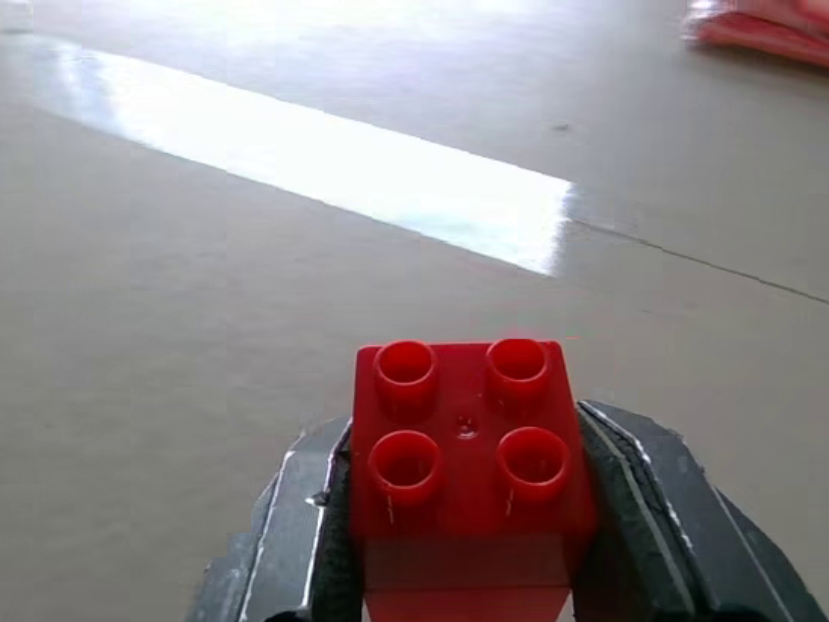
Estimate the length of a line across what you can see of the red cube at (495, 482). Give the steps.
Real span ≈ 2.9 cm
Opposite edges: (352, 485), (588, 481)
Span in the image = √((588 - 352)² + (485 - 481)²) = 236 px
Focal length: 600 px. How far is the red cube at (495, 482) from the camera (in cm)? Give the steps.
Depth = focal length × real span / span in the image = 600 × 2.9 / 236 = 7.4 cm
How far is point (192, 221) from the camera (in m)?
0.195
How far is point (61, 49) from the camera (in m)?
0.288
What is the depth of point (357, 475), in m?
0.076
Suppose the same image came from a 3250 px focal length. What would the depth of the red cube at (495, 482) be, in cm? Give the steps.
Depth = focal length × real span / span in the image = 3250 × 2.9 / 236 = 39.9 cm
